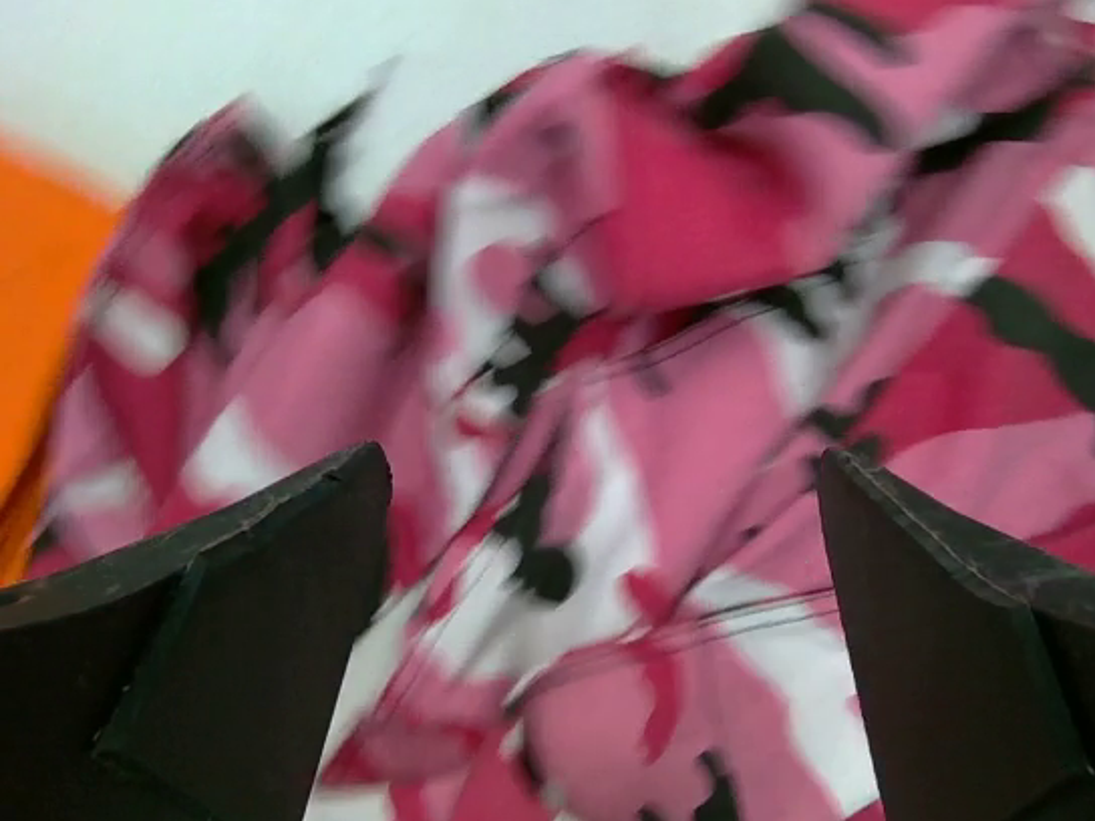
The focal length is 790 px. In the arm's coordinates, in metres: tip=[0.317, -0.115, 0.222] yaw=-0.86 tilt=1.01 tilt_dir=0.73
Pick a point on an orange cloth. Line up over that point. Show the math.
Orange cloth: at (55, 218)
Spot straight below the gripper: (637, 471)
Gap right in the image: about -0.259 m
Gap up in the image: about 0.110 m
Image right, in the arm's axes = (cos(yaw), sin(yaw)) = (cos(-0.86), sin(-0.86)) = (0.652, -0.758)
Image up, in the arm's axes = (-sin(yaw), cos(yaw)) = (0.758, 0.652)
Move = gap right * image right + gap up * image up = -0.259 * (0.652, -0.758) + 0.110 * (0.758, 0.652) = (-0.085, 0.268) m
New position = tip + move = (0.317, -0.115) + (-0.085, 0.268) = (0.232, 0.153) m
Distance to move = sqrt((-0.085)^2 + 0.268^2) = 0.281 m
Lined up before the move (within 0.02 m)? 0.281 >= 0.02, so no
